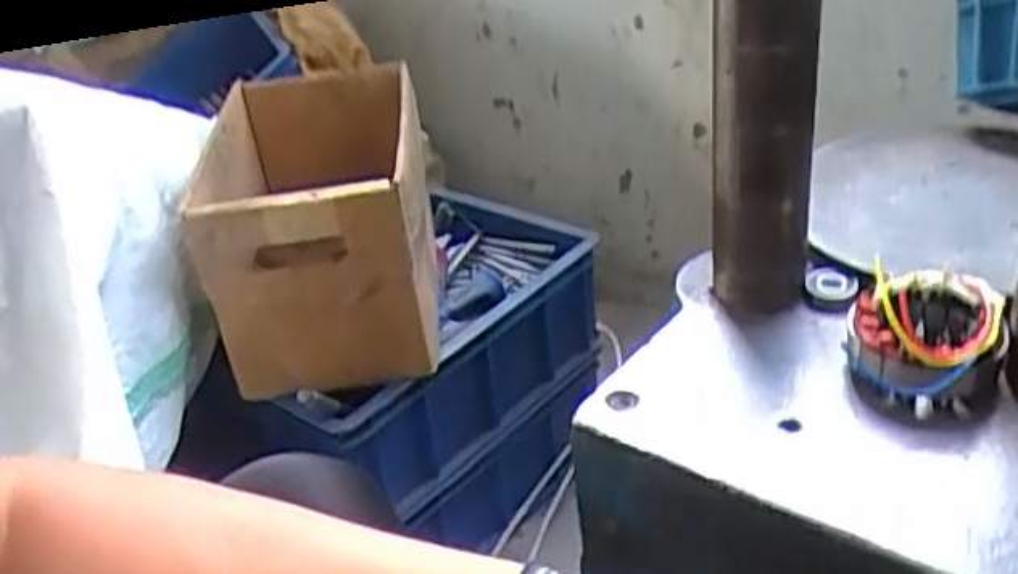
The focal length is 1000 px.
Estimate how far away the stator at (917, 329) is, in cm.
60.6
